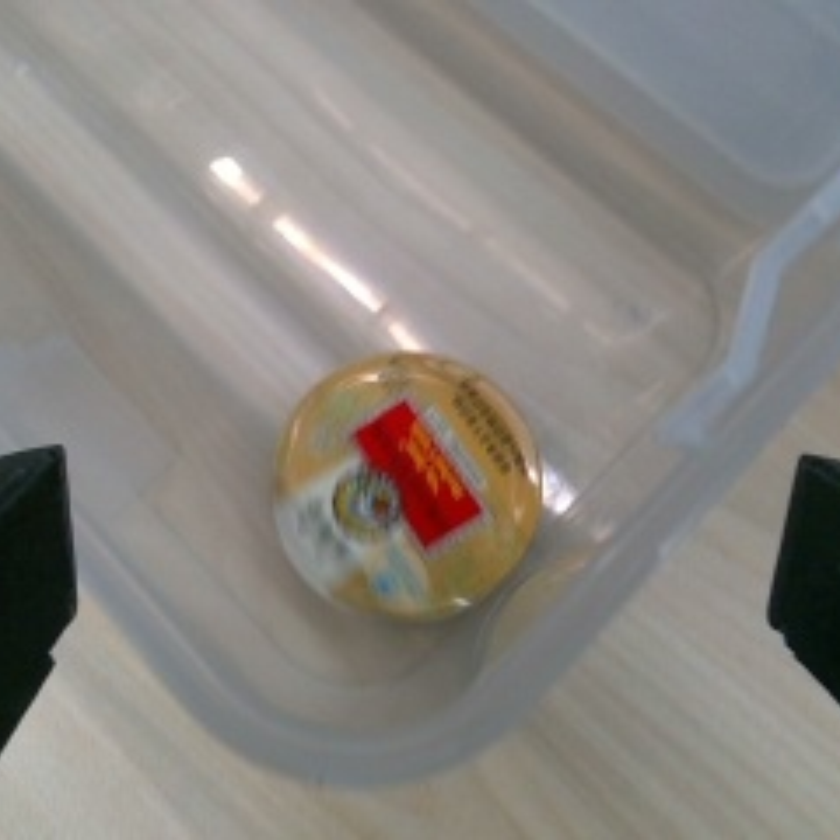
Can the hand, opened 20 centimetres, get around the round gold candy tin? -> Yes.
